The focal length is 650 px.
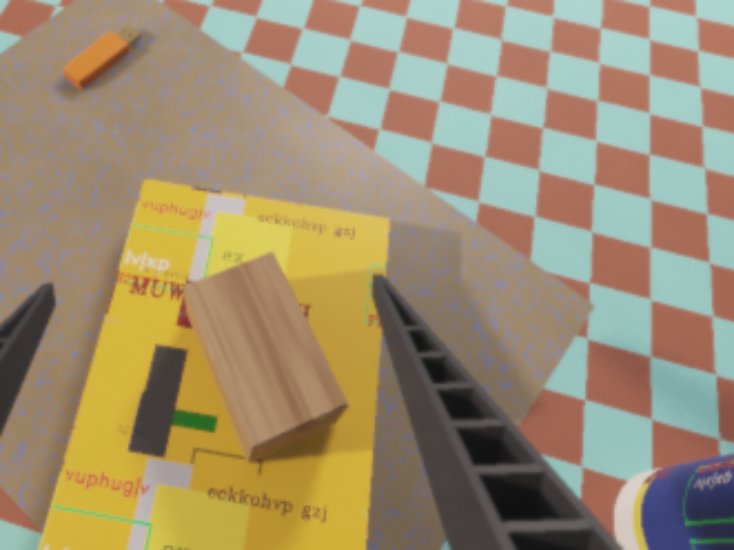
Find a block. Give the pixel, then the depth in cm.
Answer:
[262,355], 24.6 cm

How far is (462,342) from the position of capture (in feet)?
1.10

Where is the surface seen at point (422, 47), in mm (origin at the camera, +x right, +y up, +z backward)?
(34, 142, -404)

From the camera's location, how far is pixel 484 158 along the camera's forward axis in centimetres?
37.9

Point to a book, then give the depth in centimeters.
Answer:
(178,451), 26.1 centimeters

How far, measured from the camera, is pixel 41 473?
0.894 ft

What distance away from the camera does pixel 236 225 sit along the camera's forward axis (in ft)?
0.99

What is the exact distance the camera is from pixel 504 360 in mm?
335

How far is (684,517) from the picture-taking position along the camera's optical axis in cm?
27.2

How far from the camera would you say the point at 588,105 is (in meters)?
0.41

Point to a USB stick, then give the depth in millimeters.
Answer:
[100,56], 347 millimeters

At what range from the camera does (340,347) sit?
0.29 m

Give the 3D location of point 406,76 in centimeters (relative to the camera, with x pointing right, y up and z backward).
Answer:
(2.3, 12.0, -39.3)
